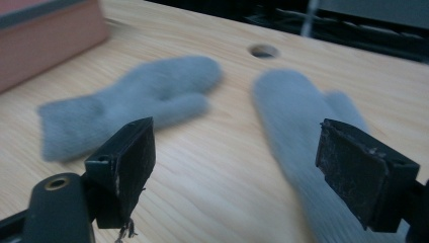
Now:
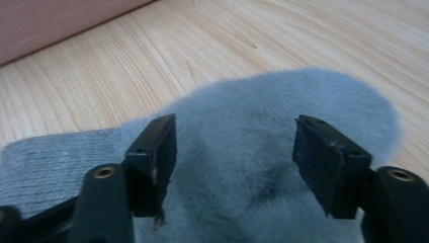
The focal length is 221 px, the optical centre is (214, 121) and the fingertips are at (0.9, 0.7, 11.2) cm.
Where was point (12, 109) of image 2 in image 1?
[19, 110]
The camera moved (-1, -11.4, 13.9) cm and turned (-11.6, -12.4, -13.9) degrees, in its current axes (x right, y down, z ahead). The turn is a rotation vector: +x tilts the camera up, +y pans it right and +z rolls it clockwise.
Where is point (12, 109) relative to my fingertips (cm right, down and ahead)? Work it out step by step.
Match in image 1: (19, 110)
Lens distortion: small
Corrected for the turn = (19, 110) rotated by (11.6, 12.4, 13.9) degrees = (97, 32)
Shift in x = 97 - 12 = 85 px
Pixels from centre = 97 - 214 = -117 px
Depth = (focal length * move right - pixels from centre * move ahead) / shift = (221 * (-1) - (-117) * 13.9) / 85 = (-221 - (-1626.3)) / 85 = 1405.3 / 85 = 16.5 cm
Right of the camera = (x - centre x) * depth / focal length = (12 - 214) * 16.5 / 221 = -15.1 cm
Down from the camera = (y - centre y) * depth / focal length = (109 - 121) * 16.5 / 221 = -0.9 cm
Offset = (right, down, depth) - fingertips = (-15.1, -0.9, 16.5) - (0.9, 0.7, 11.2) = (-16.0, -1.6, 5.3) cm
Would closing now pinch that exact spot? no
